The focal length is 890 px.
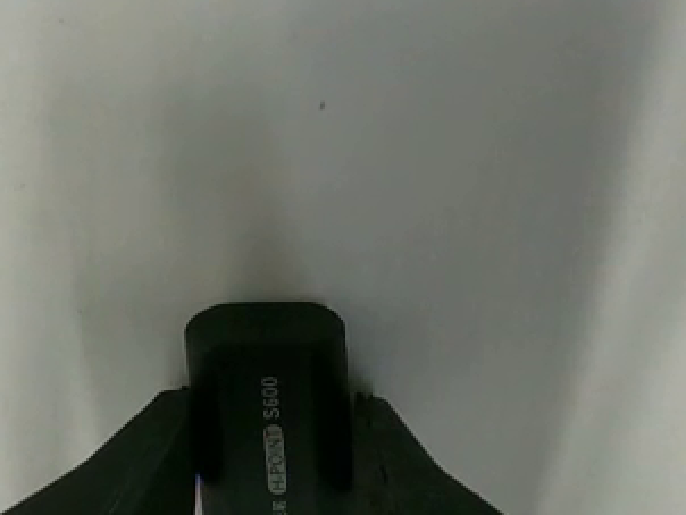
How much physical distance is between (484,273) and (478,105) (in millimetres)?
27

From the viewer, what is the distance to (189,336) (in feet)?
0.434

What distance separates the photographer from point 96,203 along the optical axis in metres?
0.128

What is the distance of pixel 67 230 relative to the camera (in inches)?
5.12

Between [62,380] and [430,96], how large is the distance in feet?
0.247

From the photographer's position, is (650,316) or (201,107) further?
(650,316)

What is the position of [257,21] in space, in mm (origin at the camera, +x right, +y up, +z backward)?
(-11, 30, -116)

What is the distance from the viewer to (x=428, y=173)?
0.420ft

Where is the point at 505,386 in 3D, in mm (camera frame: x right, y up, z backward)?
(27, -22, -149)

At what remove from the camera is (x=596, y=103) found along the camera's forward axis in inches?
4.87

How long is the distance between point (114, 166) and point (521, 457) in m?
0.086

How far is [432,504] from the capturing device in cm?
9.2

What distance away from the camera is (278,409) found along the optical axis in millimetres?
131

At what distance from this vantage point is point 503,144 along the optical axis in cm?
12.6

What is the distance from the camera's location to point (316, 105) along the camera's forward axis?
0.400 feet

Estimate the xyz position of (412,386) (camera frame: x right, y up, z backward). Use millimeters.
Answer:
(11, -22, -148)

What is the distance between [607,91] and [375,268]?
0.041 metres

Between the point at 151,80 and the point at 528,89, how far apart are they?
51mm
